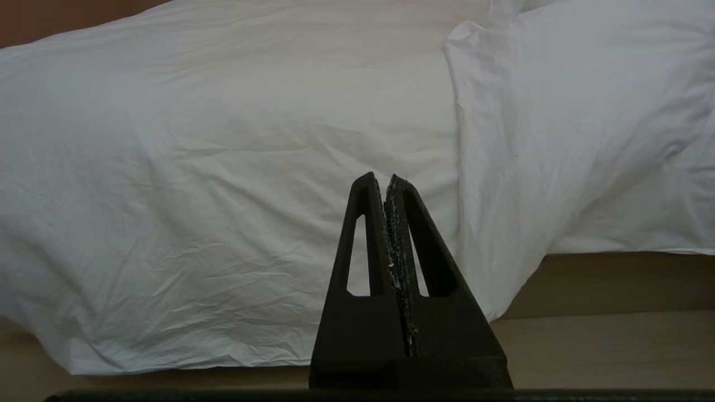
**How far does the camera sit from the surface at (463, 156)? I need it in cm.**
about 49.9 centimeters

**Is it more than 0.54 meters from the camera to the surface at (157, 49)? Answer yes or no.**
yes

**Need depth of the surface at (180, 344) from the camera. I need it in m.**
about 0.579 meters

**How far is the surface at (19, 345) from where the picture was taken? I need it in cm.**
about 83.5 centimeters

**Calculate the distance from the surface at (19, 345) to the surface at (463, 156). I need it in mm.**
about 1065 millimeters

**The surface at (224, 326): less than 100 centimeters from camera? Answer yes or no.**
yes

